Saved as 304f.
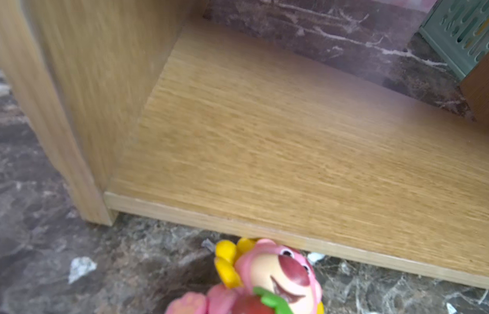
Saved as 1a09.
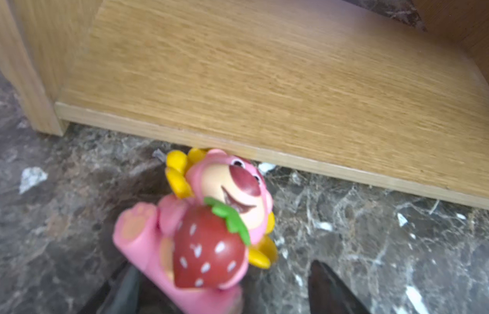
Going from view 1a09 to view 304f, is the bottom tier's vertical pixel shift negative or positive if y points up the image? negative
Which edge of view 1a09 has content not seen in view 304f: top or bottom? bottom
